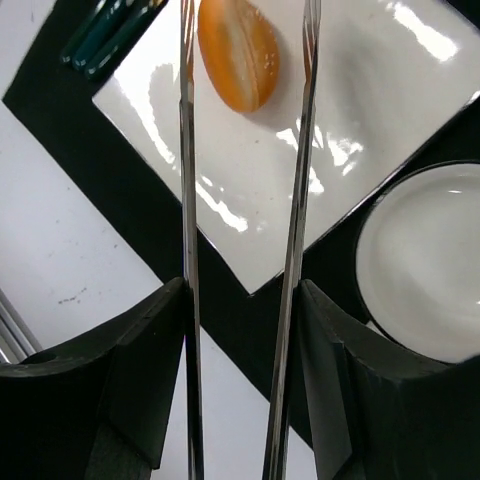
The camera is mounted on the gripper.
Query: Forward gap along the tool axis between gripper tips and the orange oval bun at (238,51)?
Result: Looks like 15.9 cm.
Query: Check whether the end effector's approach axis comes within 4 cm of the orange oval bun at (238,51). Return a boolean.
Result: true
